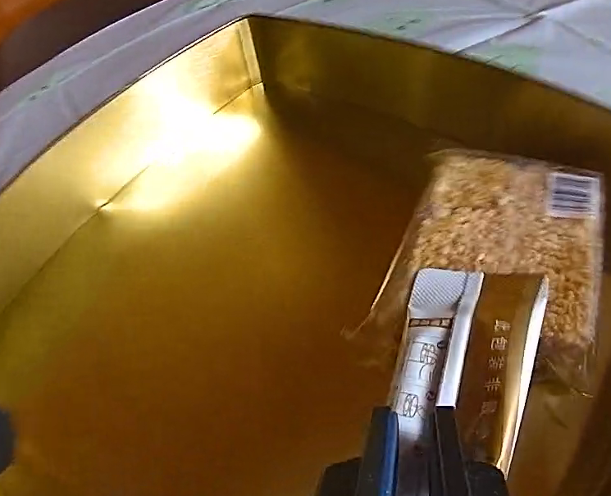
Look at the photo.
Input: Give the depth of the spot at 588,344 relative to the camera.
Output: approximately 14.0 cm
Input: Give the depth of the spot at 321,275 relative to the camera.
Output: approximately 21.4 cm
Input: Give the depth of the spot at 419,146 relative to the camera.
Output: approximately 25.3 cm
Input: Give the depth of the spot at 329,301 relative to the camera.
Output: approximately 20.5 cm
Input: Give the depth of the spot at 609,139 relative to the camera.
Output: approximately 18.7 cm
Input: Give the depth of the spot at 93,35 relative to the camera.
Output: approximately 47.5 cm
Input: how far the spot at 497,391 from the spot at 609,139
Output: approximately 13.6 cm
